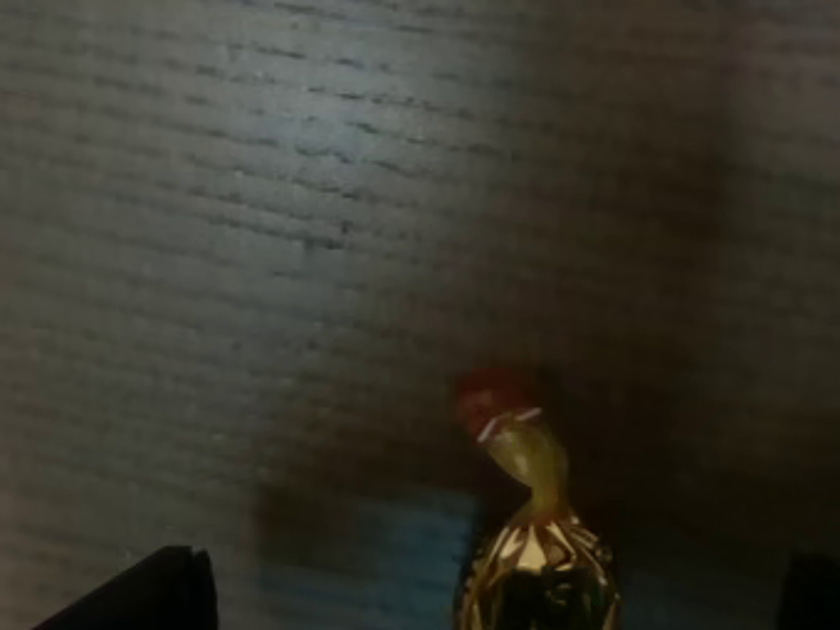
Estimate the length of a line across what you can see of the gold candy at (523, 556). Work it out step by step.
Actual span ~ 1.7 cm
Opposite edges: (472, 555), (610, 558)
Span in pixels = sqrt((610 - 472)**2 + (558 - 555)**2) = 138 px
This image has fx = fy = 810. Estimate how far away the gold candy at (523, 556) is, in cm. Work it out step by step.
Distance from the camera = focal length * actual span / span in pixels = 810 * 1.7 / 138 = 10.0 cm
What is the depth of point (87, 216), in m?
0.105
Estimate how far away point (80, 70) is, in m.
0.101
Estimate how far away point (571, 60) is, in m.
0.097
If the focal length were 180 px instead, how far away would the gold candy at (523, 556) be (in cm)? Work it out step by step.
Distance from the camera = focal length * actual span / span in pixels = 180 * 1.7 / 138 = 2.2 cm
